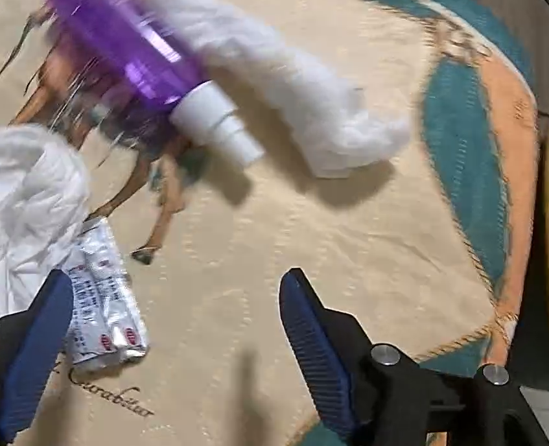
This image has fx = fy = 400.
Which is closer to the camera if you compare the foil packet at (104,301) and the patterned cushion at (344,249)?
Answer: The foil packet is closest.
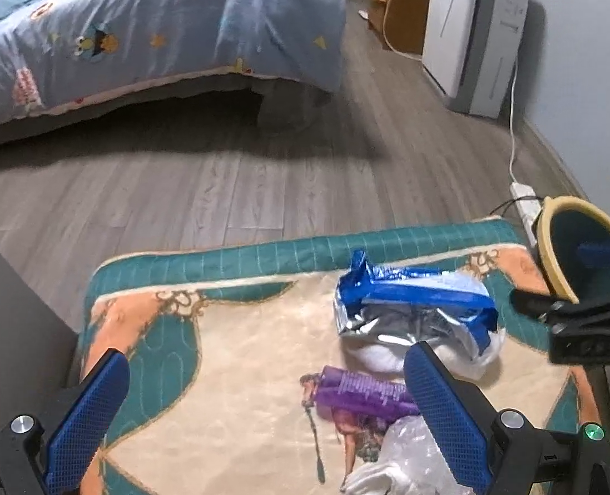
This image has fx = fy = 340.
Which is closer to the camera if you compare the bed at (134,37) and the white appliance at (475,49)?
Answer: The bed is closest.
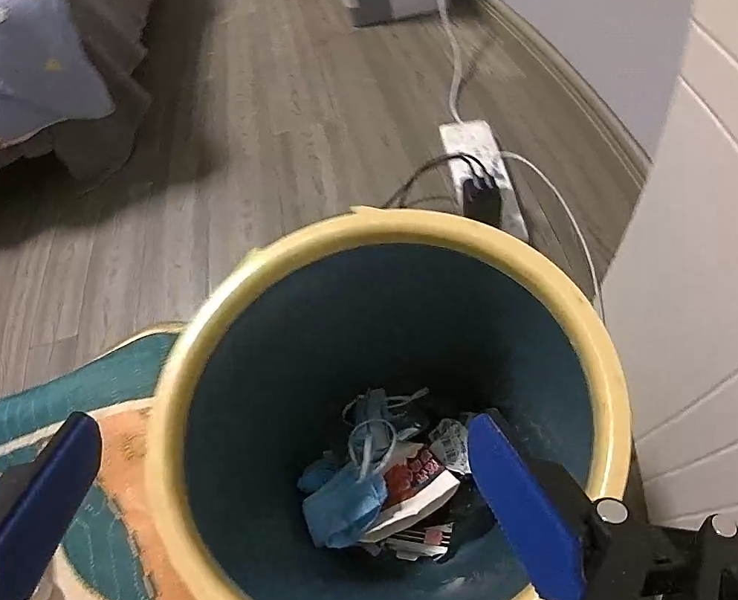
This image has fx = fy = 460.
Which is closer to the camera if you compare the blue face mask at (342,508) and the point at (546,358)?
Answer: The point at (546,358) is closest.
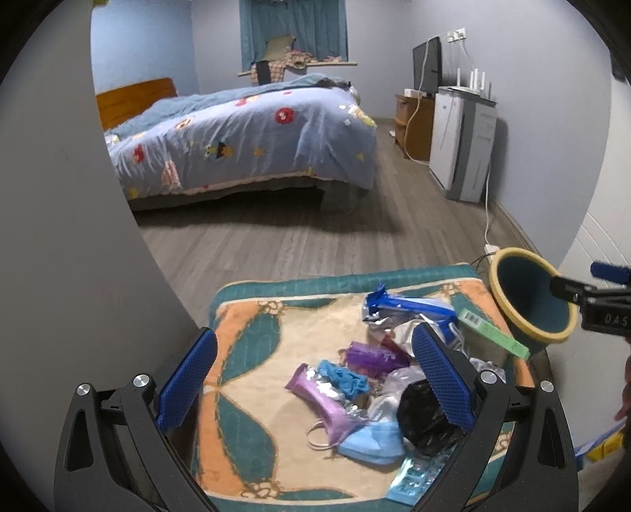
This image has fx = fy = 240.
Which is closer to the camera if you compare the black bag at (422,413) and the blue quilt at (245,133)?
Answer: The black bag is closest.
